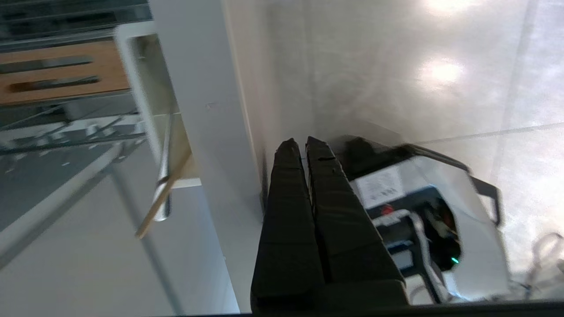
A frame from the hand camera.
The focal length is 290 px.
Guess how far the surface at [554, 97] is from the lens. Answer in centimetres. Looks like 88 cm.
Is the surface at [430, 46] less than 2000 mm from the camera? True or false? true
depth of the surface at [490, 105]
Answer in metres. I'd estimate 0.89 m.
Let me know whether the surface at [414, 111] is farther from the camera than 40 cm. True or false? true
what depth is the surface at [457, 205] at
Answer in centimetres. I'd say 75 cm.
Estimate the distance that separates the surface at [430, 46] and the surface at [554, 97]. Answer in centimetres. approx 45 cm
